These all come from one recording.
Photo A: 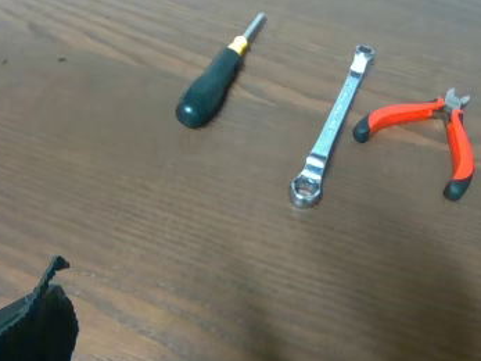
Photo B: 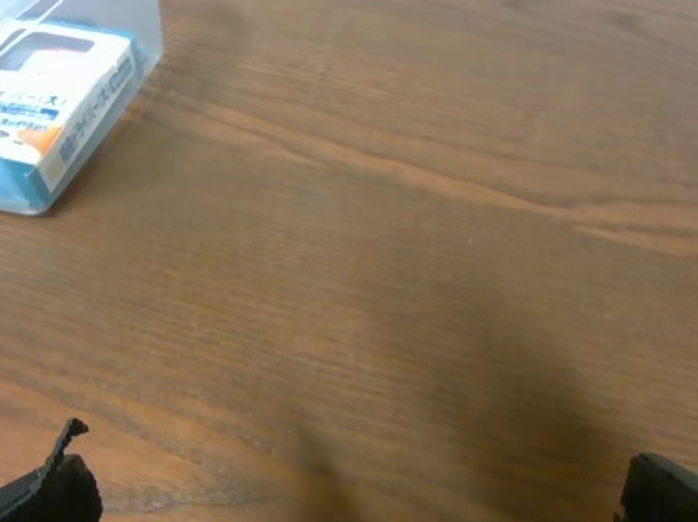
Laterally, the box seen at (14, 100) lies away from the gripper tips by 175 mm left.
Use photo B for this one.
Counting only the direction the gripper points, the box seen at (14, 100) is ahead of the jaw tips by 221 mm.
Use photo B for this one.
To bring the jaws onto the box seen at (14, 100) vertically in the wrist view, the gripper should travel 49 mm up.
